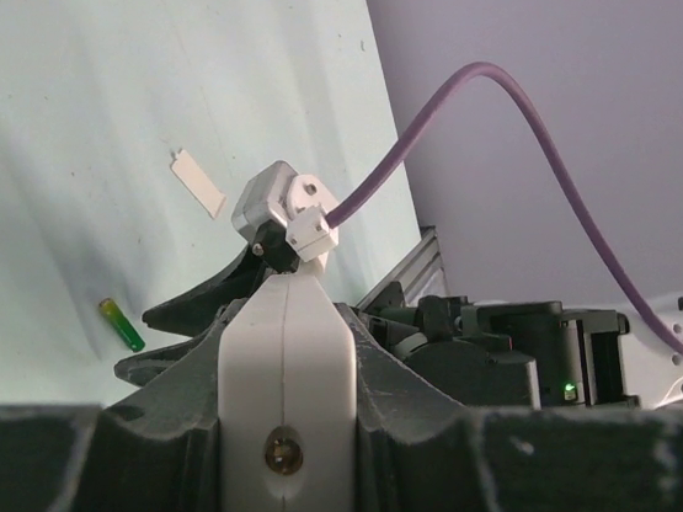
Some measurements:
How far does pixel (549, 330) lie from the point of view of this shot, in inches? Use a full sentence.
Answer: Relative to the camera, pixel (549, 330) sits at a depth of 11.8 in.
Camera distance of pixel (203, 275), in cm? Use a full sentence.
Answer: From where the picture was taken, pixel (203, 275) is about 43.1 cm away.
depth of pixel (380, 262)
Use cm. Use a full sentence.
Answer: Pixel (380, 262) has a depth from the camera of 73.9 cm.
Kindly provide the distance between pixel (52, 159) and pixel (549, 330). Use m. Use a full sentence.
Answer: The distance separating pixel (52, 159) and pixel (549, 330) is roughly 0.314 m.
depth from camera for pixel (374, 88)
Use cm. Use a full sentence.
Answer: The camera sees pixel (374, 88) at a depth of 78.4 cm.
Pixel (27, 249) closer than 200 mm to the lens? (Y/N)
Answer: N
